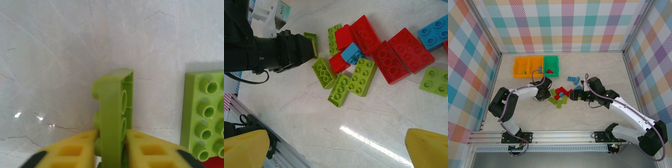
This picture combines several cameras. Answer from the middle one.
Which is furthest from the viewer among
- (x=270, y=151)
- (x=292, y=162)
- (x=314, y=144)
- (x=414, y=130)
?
(x=270, y=151)

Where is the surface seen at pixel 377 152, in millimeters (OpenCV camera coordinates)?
(73, 115, 233)

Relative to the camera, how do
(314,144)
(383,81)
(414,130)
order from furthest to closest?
(314,144) → (383,81) → (414,130)

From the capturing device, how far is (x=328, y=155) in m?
0.291

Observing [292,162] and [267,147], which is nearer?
[267,147]

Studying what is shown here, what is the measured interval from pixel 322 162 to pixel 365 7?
1.104 feet

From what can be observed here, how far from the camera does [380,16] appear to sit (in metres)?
0.247

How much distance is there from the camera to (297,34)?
26.4cm

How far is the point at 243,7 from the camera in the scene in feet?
0.535

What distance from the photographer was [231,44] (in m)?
0.192

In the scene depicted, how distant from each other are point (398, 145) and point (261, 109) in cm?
43.8

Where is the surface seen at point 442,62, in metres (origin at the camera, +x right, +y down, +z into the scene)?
(0.150, -0.031, 0.189)

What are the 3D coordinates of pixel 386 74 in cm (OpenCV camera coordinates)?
(8.2, -1.6, 21.4)

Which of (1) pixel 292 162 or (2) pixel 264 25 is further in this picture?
(1) pixel 292 162

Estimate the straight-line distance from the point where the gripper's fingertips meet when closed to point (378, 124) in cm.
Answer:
16.4

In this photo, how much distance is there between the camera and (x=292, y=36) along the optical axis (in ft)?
0.850

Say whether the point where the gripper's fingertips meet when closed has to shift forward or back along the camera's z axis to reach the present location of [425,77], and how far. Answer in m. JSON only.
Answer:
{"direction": "forward", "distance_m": 0.091}

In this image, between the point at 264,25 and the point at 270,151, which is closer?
the point at 264,25

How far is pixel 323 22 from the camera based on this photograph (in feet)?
1.085

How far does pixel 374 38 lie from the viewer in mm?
229

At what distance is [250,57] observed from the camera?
0.697ft

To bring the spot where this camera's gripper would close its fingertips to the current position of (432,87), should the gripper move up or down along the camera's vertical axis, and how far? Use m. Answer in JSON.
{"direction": "up", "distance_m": 0.031}

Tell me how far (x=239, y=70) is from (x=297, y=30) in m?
0.220

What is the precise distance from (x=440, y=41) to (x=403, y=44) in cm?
4.4

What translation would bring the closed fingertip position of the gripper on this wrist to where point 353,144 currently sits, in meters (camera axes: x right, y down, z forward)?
(0.035, 0.079, 0.167)

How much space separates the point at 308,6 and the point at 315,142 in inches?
13.83

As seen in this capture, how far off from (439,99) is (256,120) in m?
0.518
